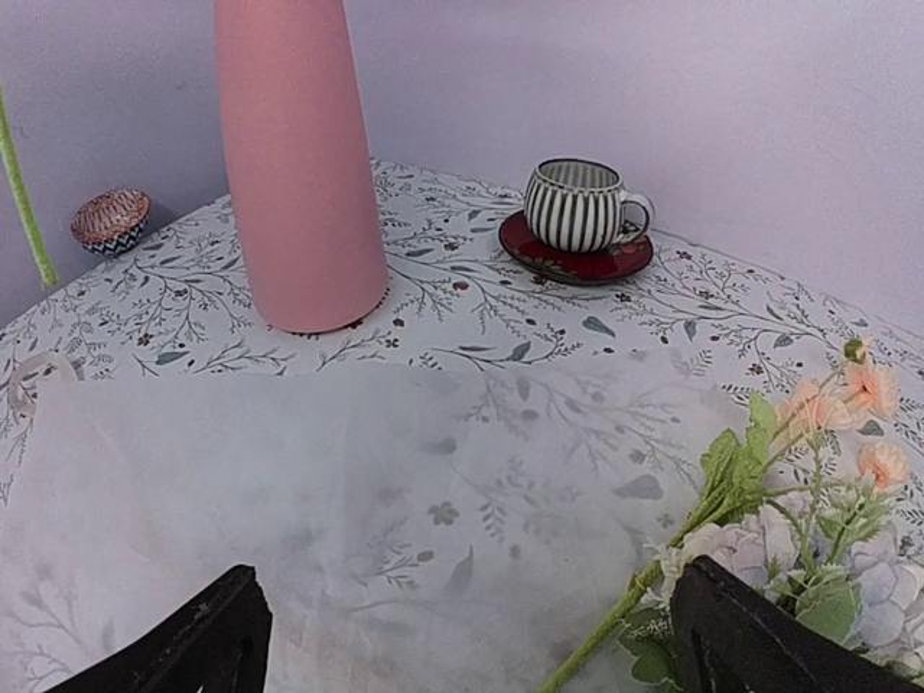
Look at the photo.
(1) If we keep only the pixel columns to the left of the vase's center, is the cream mug's center kept?
Solution: No
(2) Suppose the camera were aimed squarely at the vase. Which way, right or left, should it pan to center the cream mug?
Solution: Right
